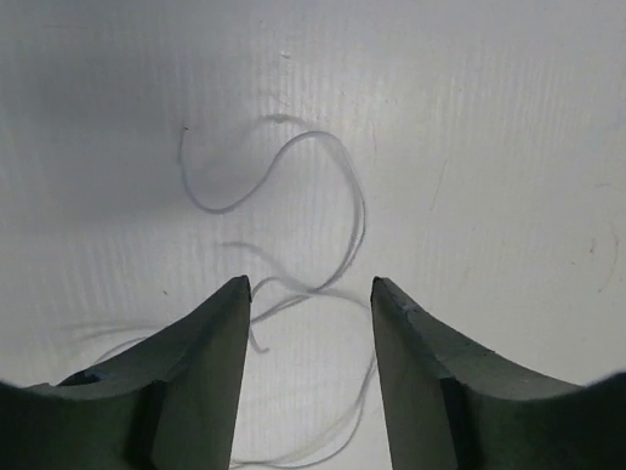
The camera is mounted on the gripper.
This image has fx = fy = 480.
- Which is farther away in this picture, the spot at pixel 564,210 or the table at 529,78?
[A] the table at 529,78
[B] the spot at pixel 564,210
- B
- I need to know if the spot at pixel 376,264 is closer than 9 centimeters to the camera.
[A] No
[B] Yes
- A
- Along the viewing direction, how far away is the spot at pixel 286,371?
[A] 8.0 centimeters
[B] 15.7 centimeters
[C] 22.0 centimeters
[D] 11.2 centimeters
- C
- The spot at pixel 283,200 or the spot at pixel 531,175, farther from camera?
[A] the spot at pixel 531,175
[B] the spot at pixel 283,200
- A
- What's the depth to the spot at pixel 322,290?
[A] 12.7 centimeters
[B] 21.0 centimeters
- B
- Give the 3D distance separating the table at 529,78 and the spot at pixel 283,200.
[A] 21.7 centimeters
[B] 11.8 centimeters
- B
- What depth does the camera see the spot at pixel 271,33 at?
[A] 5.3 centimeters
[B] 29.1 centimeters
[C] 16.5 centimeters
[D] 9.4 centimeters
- C
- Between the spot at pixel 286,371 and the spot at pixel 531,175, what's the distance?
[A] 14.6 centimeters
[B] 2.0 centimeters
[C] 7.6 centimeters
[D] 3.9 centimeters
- A
